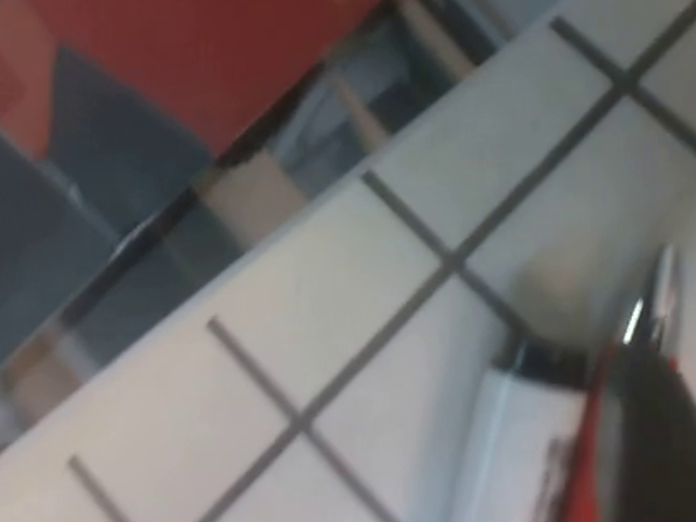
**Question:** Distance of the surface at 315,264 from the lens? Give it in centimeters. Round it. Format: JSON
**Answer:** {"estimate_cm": 18}

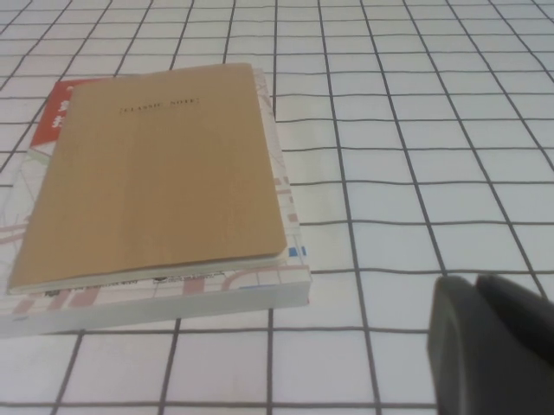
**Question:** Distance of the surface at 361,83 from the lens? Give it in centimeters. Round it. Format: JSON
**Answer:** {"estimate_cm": 45}

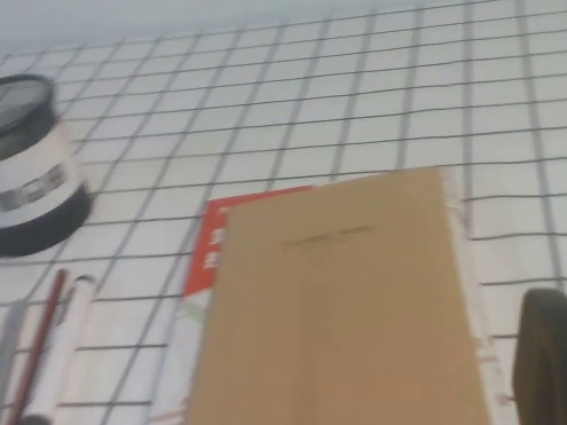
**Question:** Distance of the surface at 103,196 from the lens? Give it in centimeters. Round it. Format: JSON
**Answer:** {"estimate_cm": 55}

